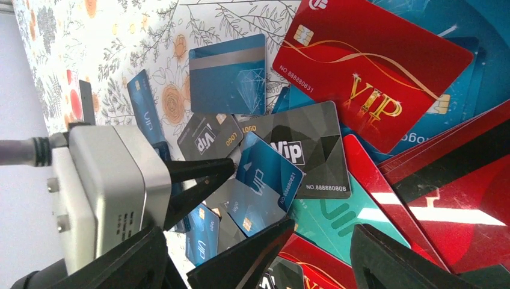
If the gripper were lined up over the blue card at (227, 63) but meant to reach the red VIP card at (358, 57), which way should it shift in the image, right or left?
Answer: right
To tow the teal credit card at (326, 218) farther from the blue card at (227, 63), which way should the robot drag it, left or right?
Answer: right
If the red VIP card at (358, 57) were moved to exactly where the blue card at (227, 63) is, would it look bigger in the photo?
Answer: no
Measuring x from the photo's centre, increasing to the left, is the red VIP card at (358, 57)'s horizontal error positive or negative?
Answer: negative
